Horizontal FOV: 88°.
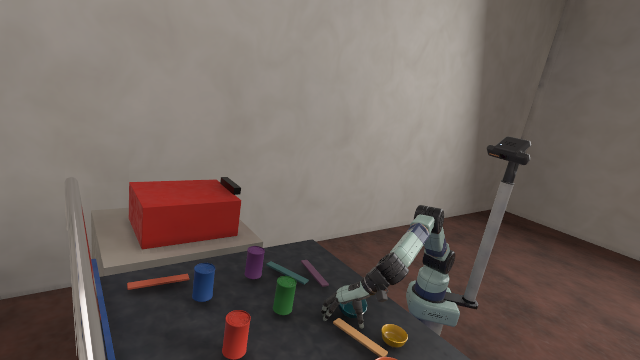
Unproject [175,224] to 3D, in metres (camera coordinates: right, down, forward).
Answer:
(-0.661, 0.204, 1.515)

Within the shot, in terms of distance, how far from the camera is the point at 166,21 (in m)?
2.24

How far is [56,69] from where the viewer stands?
197.7 centimetres

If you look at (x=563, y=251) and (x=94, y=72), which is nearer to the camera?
(x=94, y=72)

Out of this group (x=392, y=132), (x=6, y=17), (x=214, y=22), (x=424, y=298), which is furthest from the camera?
(x=392, y=132)

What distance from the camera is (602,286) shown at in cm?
389.4

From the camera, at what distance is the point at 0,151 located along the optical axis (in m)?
1.94

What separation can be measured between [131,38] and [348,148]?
2.20m

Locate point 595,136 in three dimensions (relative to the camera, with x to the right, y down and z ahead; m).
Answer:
(4.438, -0.701, 5.334)

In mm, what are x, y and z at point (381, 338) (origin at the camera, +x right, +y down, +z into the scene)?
(191, 491, 1026)

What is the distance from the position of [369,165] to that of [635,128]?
14.165 ft

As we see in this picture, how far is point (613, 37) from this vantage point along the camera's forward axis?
5124 millimetres

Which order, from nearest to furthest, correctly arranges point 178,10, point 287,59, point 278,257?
1. point 278,257
2. point 178,10
3. point 287,59

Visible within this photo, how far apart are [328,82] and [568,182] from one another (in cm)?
491.6

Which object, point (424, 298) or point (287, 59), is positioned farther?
point (287, 59)

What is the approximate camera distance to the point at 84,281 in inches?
18.74

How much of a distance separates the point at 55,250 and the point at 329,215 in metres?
2.43

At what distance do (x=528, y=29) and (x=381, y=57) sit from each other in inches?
127.25

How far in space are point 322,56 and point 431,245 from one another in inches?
87.57

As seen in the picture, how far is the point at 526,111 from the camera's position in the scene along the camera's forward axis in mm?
5988

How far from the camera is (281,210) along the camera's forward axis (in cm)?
332.6

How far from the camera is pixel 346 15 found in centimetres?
307.5

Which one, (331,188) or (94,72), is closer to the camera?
(94,72)
